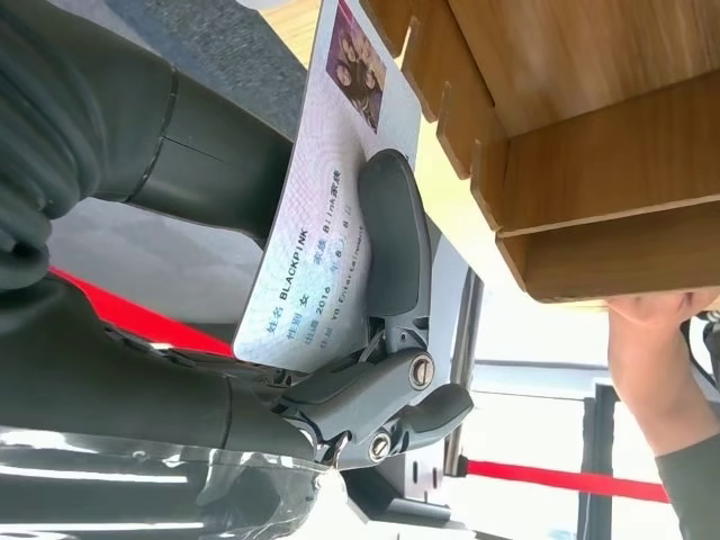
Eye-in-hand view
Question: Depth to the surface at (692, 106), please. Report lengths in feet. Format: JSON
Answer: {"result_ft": 0.5}

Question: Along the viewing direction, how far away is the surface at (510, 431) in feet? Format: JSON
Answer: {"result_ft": 11.0}

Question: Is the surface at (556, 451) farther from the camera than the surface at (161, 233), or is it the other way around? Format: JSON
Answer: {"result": "surface at (556, 451)"}

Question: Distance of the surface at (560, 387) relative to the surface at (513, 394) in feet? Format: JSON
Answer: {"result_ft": 1.2}

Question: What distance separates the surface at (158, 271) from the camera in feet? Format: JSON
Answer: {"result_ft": 10.3}

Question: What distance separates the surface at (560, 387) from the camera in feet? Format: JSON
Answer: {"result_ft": 10.2}

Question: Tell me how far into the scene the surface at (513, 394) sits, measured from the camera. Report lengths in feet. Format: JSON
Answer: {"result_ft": 11.0}

